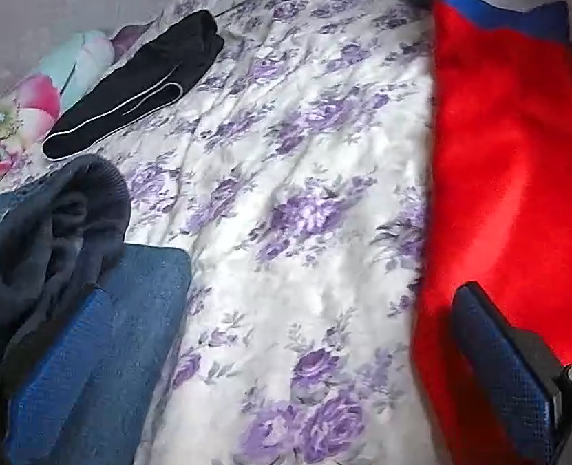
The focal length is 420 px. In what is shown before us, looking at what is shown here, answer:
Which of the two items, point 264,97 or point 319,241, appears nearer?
point 319,241

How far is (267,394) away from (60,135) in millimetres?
516

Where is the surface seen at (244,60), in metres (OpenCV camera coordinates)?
(-0.049, -0.199, 0.463)

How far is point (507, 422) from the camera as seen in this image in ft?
0.250

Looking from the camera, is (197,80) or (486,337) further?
(197,80)

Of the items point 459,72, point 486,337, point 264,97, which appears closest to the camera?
point 486,337

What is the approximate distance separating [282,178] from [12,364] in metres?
0.182

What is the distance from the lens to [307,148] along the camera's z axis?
0.245 metres

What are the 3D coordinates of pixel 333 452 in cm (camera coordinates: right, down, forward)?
(1.4, 6.7, 11.5)

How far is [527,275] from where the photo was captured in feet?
0.379

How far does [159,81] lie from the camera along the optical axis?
0.493m

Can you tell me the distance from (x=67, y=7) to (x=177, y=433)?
1020 millimetres

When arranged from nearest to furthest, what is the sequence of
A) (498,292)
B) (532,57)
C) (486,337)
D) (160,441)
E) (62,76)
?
1. (486,337)
2. (498,292)
3. (160,441)
4. (532,57)
5. (62,76)

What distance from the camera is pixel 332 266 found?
0.172 meters

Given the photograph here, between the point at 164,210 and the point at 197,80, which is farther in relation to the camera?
the point at 197,80

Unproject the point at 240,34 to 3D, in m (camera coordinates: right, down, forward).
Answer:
(-0.068, -0.290, 0.573)

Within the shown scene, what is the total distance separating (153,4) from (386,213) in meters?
0.869

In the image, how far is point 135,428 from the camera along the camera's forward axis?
5.62 inches

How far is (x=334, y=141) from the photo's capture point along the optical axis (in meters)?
0.233

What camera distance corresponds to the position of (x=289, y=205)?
0.705 ft

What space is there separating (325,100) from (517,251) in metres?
0.203

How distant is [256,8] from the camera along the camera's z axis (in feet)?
2.000

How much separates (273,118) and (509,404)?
267 millimetres
